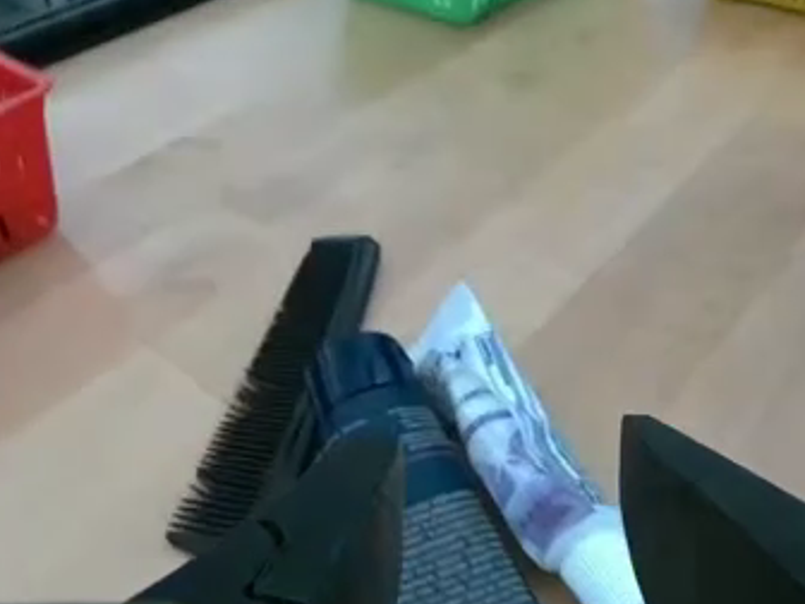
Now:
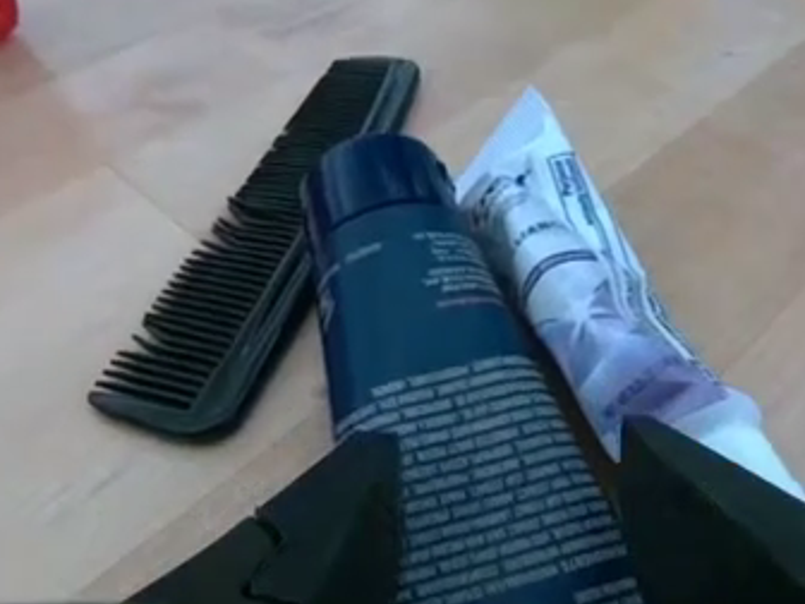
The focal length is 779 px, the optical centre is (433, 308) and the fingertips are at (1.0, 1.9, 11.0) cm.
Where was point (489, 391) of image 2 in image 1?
[445, 517]
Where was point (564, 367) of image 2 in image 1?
[493, 496]
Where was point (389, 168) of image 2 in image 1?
[366, 361]
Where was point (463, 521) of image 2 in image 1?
out of view
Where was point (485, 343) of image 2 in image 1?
[440, 484]
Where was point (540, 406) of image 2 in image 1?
[479, 524]
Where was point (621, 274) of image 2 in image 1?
[529, 421]
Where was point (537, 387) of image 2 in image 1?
[477, 510]
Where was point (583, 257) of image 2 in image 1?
[502, 415]
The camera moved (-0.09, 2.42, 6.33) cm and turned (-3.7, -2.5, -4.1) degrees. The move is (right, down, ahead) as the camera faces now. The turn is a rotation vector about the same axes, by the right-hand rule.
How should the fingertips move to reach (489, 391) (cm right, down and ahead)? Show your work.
Same point in image 1: (445, 517)
Lens distortion: small
Corrected for the turn = (445, 517) rotated by (3.7, 2.5, 4.1) degrees = (466, 466)
Parallax in y = 466 - 391 = 75 px
Pixels from centre = 466 - 308 = 158 px
Depth = (focal length · move down - pixels from centre · move ahead) / parallax = (779 · 2.42 - 158 · 6.33) / 75 = (1885.18 - 1000.14) / 75 = 885.04 / 75 = 11.8 cm
Right of the camera = (x - centre x) · depth / focal length = (489 - 433) · 11.8 / 779 = 0.8 cm
Down from the camera = (y - centre y) · depth / focal length = (391 - 308) · 11.8 / 779 = 1.3 cm
From the fingertips = (right, down, depth) - fingertips = (0.8, 1.3, 11.8) - (1.0, 1.9, 11.0) = (-0.2, -0.6, 0.8) cm
Would the fingertips close on that exact spot? maybe
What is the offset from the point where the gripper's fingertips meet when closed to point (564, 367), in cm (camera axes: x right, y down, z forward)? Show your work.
Same point in image 1: (493, 496)
Lens distortion: small
Corrected for the turn = (493, 496) rotated by (3.7, 2.5, 4.1) degrees = (515, 449)
Parallax in y = 449 - 367 = 82 px
Pixels from centre = 449 - 308 = 141 px
Depth = (focal length · move down - pixels from centre · move ahead) / parallax = (779 · 2.42 - 141 · 6.33) / 82 = (1885.18 - 892.53) / 82 = 992.65 / 82 = 12.1 cm
Right of the camera = (x - centre x) · depth / focal length = (564 - 433) · 12.1 / 779 = 2.0 cm
Down from the camera = (y - centre y) · depth / focal length = (367 - 308) · 12.1 / 779 = 0.9 cm
From the fingertips = (right, down, depth) - fingertips = (2.0, 0.9, 12.1) - (1.0, 1.9, 11.0) = (1.0, -1.0, 1.1) cm
Would the fingertips close on that exact spot? no
